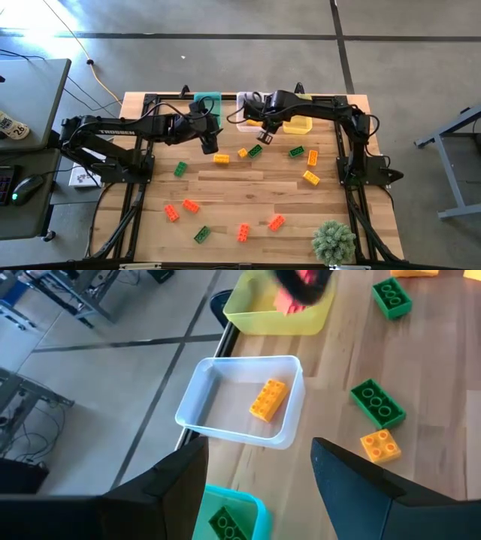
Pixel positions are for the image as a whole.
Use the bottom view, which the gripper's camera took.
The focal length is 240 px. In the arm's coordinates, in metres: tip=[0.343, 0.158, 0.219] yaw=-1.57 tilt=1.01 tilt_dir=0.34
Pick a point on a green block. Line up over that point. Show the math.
Green block: at (225, 521)
Going straight down, the gripper lands at: (344, 518)
Error right in the image ≈ -0.149 m
Error up in the image ≈ 0.004 m
Image right, in the arm's axes = (cos(yaw), sin(yaw)) = (cos(-1.57), sin(-1.57)) = (0.001, -1.000)
Image up, in the arm's axes = (-sin(yaw), cos(yaw)) = (1.000, 0.001)
Move = error right · image right + error up · image up = -0.149 · (0.001, -1.000) + 0.004 · (1.000, 0.001) = (0.004, 0.149) m
Target = tip + move = (0.343, 0.158) + (0.004, 0.149) = (0.347, 0.307) m
Length of the move = √(0.004² + 0.149²) = 0.149 m
Already lined up (within 0.02 m)? 0.149 ≥ 0.02, so no
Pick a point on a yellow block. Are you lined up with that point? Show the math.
Yellow block: at (268, 399)
Going straight down, the gripper lands at: (344, 518)
Error right in the image ≈ -0.070 m
Error up in the image ≈ 0.172 m
Image right, in the arm's axes = (cos(yaw), sin(yaw)) = (cos(-1.57), sin(-1.57)) = (0.001, -1.000)
Image up, in the arm's axes = (-sin(yaw), cos(yaw)) = (1.000, 0.001)
Move = error right · image right + error up · image up = -0.070 · (0.001, -1.000) + 0.172 · (1.000, 0.001) = (0.172, 0.070) m
Target = tip + move = (0.343, 0.158) + (0.172, 0.070) = (0.515, 0.228) m
Length of the move = √(0.172² + 0.070²) = 0.186 m
Lined up (within 0.02 m)? 0.186 ≥ 0.02, so no
